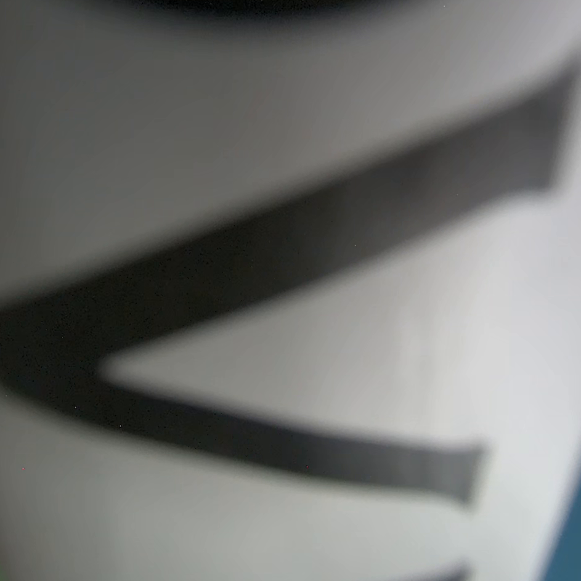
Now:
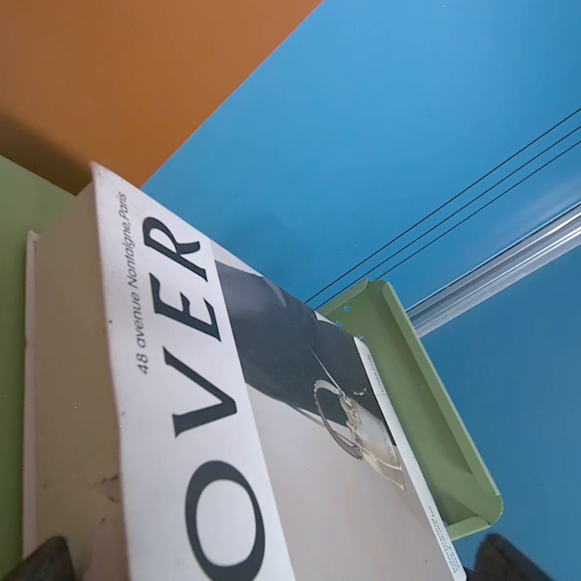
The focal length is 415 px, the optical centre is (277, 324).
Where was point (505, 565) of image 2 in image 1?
on the gripper
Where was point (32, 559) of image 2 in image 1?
on the gripper
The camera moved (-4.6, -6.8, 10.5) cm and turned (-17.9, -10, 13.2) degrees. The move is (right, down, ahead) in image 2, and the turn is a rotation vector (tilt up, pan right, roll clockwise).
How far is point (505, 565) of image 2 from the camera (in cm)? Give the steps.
Match in image 1: it moves with the camera, so can't triangulate
Depth ~ 8.5 cm
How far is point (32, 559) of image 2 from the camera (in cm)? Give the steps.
Match in image 1: it moves with the camera, so can't triangulate
Depth ~ 8.3 cm
